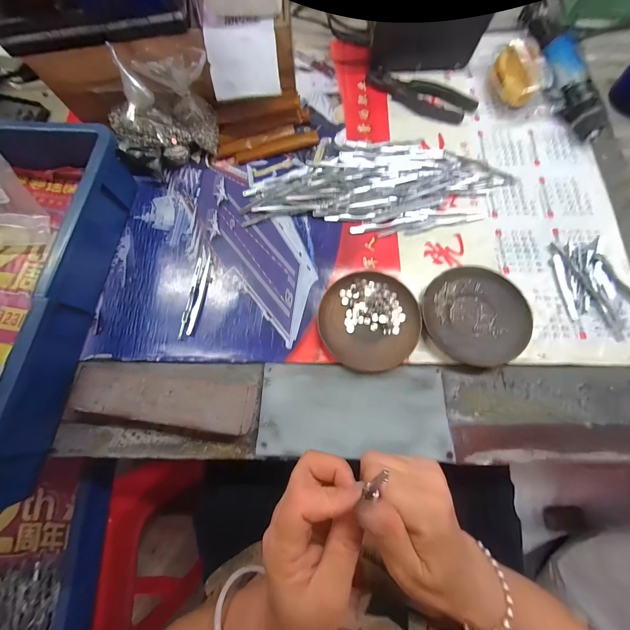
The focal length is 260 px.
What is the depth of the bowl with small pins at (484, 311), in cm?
30.7
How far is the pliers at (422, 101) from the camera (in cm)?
40.1
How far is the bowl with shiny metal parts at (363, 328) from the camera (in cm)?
31.1
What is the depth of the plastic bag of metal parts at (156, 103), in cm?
34.8
